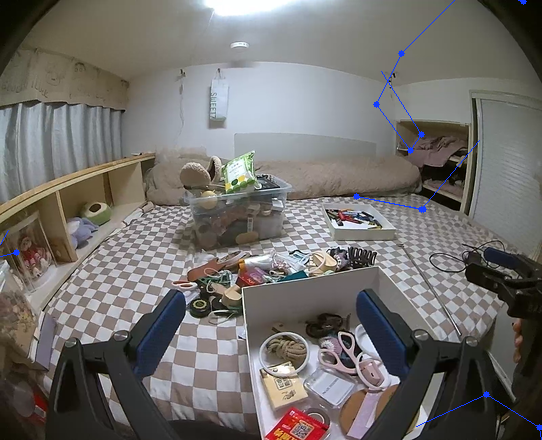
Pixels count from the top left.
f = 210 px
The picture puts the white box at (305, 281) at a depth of 13.4 in.
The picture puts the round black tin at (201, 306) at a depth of 16.7 in.
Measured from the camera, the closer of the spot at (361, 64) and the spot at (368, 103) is the spot at (361, 64).
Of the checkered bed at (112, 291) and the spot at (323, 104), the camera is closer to the checkered bed at (112, 291).
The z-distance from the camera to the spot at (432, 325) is 12.6 in.
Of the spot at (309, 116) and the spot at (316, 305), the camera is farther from the spot at (309, 116).
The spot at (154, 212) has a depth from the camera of 38.8 in.
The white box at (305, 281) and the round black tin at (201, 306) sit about 9.5 in from each other.
